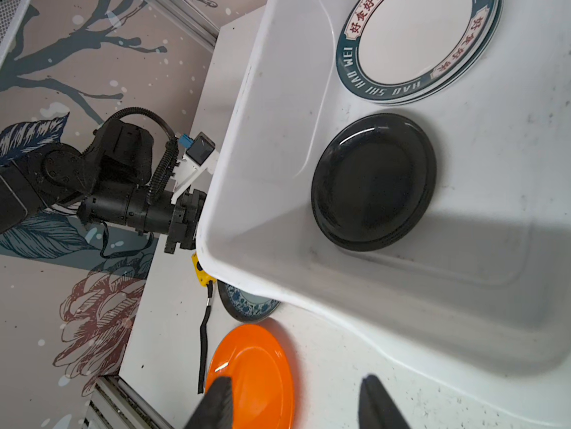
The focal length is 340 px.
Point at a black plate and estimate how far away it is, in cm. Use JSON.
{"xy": [375, 174], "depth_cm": 38.6}
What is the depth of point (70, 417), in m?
0.64
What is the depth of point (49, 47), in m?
0.59
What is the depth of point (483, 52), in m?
0.35
